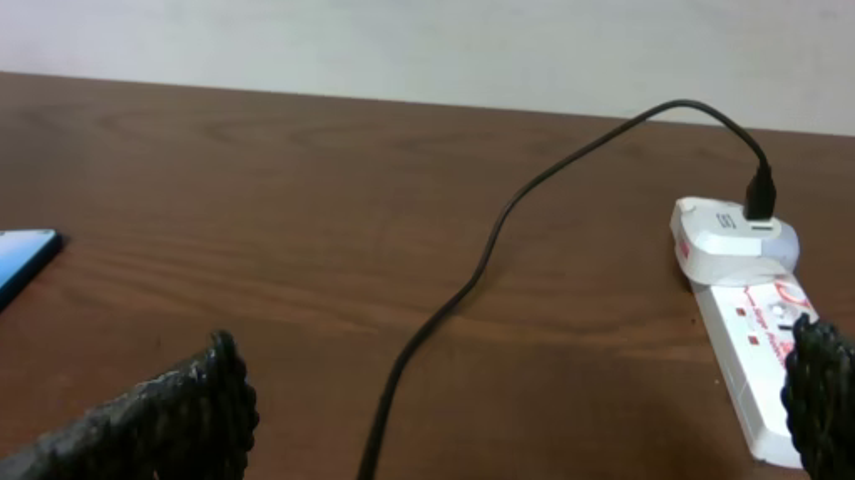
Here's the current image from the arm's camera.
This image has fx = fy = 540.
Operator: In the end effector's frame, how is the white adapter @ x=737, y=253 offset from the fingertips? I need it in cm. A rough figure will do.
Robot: right 13, down 10 and forward 20
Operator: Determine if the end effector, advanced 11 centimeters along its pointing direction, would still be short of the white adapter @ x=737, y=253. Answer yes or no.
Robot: Yes
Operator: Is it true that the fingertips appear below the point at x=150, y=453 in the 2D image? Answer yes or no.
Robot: No
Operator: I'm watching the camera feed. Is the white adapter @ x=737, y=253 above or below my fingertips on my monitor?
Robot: Above
